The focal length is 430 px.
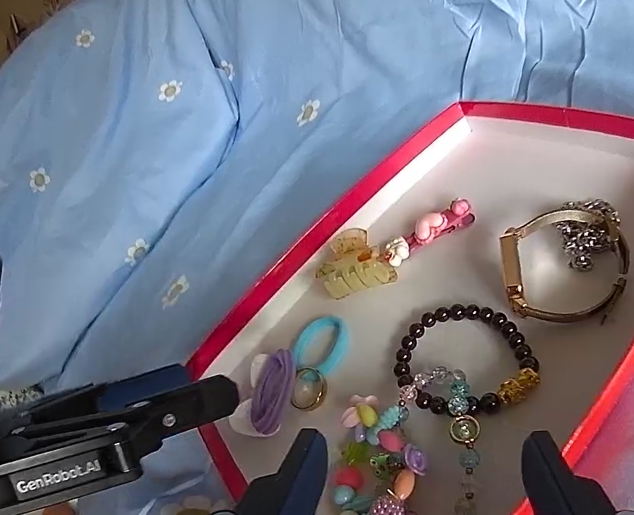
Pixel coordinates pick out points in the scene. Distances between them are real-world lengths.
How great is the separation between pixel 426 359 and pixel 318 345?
72 mm

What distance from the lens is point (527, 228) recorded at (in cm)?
18.8

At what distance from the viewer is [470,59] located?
1.346 ft

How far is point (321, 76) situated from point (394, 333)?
0.495 metres

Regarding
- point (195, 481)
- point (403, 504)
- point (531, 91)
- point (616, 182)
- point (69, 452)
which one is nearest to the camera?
point (69, 452)

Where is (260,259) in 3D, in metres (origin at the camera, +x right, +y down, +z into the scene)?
(-0.052, 0.001, 0.395)

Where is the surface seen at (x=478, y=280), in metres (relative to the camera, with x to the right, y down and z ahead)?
(0.082, 0.011, 0.208)

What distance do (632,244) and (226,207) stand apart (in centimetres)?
49.1

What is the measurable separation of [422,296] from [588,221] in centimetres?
9.5

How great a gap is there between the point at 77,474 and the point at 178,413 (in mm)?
55

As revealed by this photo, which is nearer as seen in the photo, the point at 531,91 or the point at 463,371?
the point at 463,371

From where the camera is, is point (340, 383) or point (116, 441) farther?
point (340, 383)

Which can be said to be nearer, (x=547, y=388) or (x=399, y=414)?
(x=547, y=388)

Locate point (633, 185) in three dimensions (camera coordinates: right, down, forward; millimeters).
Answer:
(169, -47, 189)

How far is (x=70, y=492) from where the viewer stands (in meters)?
0.112

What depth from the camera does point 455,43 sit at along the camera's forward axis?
0.428 m

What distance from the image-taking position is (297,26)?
23.98 inches

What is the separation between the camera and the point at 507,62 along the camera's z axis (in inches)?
15.06

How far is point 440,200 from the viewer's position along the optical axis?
0.276 meters

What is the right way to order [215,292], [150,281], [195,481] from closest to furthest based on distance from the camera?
[195,481] < [215,292] < [150,281]

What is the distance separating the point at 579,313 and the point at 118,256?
0.673 m

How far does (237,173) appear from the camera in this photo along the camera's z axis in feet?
2.140

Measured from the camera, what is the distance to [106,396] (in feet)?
0.686
